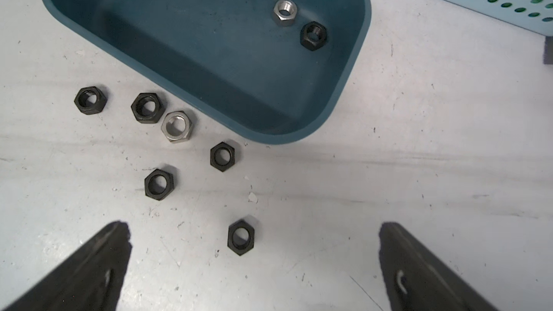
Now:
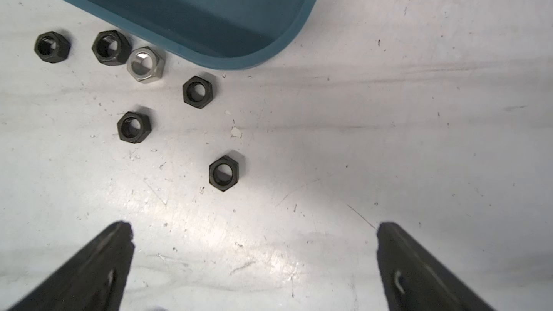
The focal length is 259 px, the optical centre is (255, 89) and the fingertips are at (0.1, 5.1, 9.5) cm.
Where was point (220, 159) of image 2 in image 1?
[238, 222]
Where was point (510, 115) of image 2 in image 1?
[477, 202]
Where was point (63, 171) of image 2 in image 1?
[78, 223]
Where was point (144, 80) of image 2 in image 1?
[174, 140]
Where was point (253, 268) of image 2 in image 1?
out of view
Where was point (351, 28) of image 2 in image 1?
[352, 116]
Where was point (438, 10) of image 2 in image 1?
[417, 109]
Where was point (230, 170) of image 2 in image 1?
[246, 234]
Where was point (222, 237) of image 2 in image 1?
[232, 305]
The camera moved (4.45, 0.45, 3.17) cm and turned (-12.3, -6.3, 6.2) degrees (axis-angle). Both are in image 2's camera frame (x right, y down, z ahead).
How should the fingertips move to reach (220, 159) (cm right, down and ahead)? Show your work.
Same point in image 1: (238, 222)
Lens distortion: small
Without the rotation = (238, 222) rotated by (12.3, 6.3, -6.2) degrees = (277, 157)
Disparity in x = 277 - 220 = 57 px
Pixels from centre = 277 - 255 = 22 px
Depth = (focal length * move right - pixels from centre * move ahead) / disparity = (259 * 4.45 - 22 * 3.17) / 57 = (1152.55 - 69.74) / 57 = 1082.81 / 57 = 19.0 cm
Right of the camera ≈ -2.5 cm
Down from the camera ≈ 4.8 cm
From the fingertips = (right, down, depth) - fingertips = (-2.5, 4.8, 19.0) - (0.1, 5.1, 9.5) = (-2.6, -0.3, 9.5) cm
Between the fingers? no
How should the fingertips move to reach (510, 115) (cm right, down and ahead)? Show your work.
Same point in image 1: (477, 202)
Lens distortion: small, but non-square pixels can throw off triangulation
Estimated depth ≈ 19.1 cm
Right of the camera ≈ 18.9 cm
Down from the camera ≈ 1.8 cm
From the fingertips = (right, down, depth) - fingertips = (18.9, 1.8, 19.1) - (0.1, 5.1, 9.5) = (18.8, -3.3, 9.6) cm
Between the fingers? no
